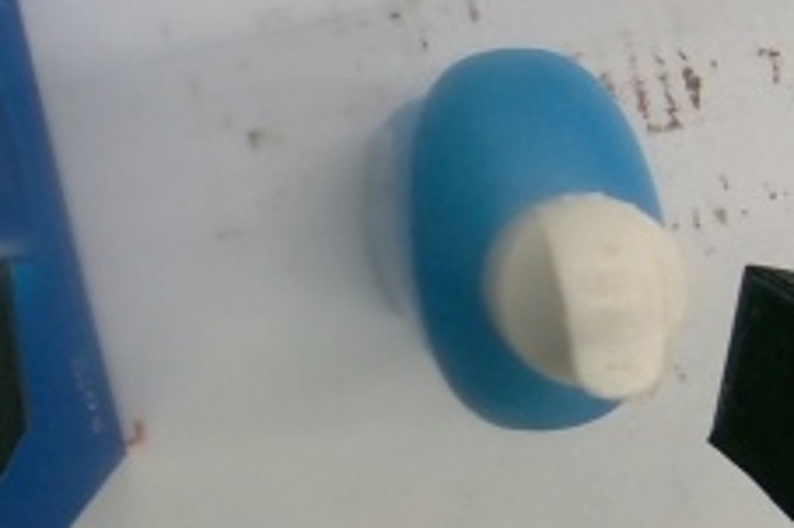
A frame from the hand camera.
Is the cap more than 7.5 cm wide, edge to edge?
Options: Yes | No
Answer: No
